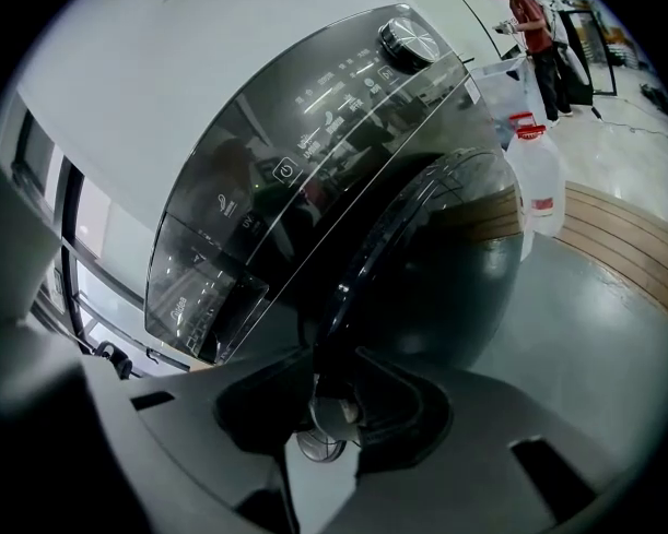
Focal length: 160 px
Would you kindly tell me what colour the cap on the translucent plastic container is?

It is red.

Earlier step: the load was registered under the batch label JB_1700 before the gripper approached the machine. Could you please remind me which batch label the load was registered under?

The load was registered under the batch label JB_1700.

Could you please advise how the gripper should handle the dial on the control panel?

Grip its rim lightly and turn it gently.

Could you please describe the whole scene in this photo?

A gripper's dark fingers are in front of a washing machine with a glossy control panel, a silver dial and a dark, rounded door. A translucent container with a red cap stands nearby on the right, next to a wood-like slatted surface. In the background there is a bright room where a person in a reddish top is standing.

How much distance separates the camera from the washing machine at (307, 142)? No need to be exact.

11 cm

